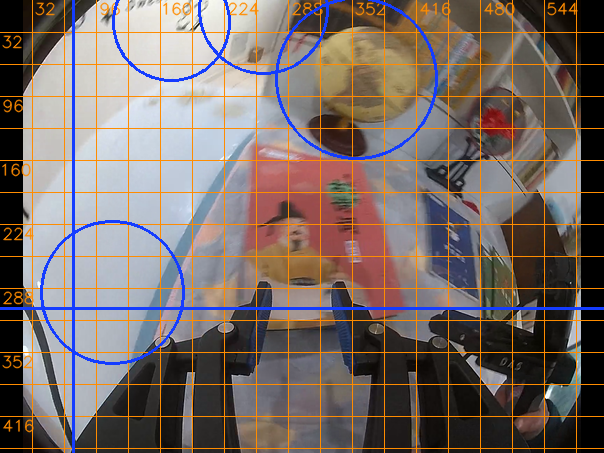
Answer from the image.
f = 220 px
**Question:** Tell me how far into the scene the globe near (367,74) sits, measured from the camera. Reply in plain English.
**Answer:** 235 mm.

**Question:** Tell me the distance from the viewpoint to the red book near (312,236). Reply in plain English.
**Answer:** Looks like 219 mm.

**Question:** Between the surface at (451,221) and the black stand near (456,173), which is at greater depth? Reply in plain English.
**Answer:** The black stand near (456,173) is the farther one.

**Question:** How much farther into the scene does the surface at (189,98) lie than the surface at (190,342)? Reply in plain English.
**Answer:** Looks like 311 mm.

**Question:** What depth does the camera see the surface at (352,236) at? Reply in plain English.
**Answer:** Roughly 235 mm.

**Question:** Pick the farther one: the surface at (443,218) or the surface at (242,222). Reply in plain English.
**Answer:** The surface at (443,218) lies farther out.

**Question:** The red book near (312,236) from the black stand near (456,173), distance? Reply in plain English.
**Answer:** Approximately 526 mm.

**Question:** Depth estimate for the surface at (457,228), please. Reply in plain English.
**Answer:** That's 393 mm.

